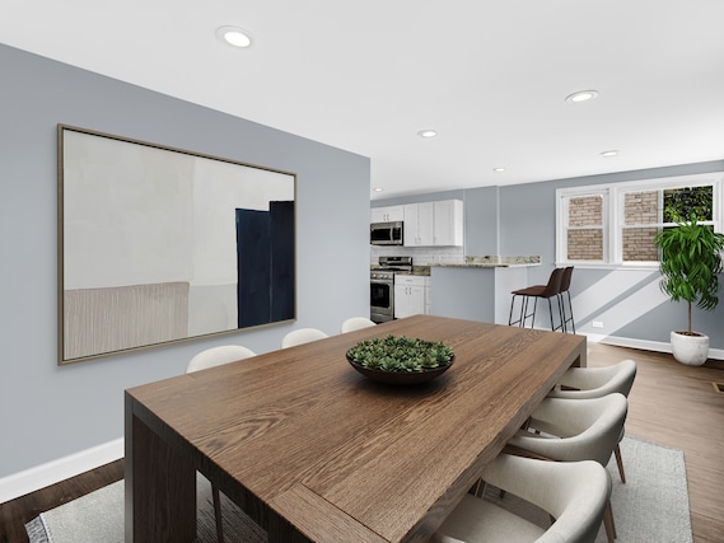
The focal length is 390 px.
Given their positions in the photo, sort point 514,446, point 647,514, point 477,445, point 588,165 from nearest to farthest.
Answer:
point 477,445 < point 514,446 < point 647,514 < point 588,165

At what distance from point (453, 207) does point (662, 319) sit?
305 centimetres

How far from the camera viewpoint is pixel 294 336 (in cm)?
227

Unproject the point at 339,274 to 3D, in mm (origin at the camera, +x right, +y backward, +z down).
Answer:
(-219, -3773, 25)

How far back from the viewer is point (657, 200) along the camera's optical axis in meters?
4.63

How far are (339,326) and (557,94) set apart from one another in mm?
2602

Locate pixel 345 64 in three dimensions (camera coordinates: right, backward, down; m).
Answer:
(-0.09, -2.13, -1.14)

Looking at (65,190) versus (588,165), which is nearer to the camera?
(65,190)

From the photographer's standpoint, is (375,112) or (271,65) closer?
(271,65)

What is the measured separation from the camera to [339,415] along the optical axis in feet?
3.91

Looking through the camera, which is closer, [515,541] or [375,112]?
[515,541]

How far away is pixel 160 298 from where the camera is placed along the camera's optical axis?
2.53m

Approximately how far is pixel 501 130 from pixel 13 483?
12.7 feet

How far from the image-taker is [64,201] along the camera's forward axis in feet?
7.02

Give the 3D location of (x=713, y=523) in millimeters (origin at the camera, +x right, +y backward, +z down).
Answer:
(1597, -1727, 1145)

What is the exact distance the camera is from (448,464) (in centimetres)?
91

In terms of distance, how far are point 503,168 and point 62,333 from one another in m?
4.39

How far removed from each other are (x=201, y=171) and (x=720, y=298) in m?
5.33

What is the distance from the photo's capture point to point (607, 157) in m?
4.01

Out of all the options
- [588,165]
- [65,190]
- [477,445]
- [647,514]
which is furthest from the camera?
[588,165]

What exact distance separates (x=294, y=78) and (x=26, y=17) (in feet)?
4.00

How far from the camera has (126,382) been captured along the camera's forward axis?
95.4 inches

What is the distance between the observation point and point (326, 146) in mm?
3616
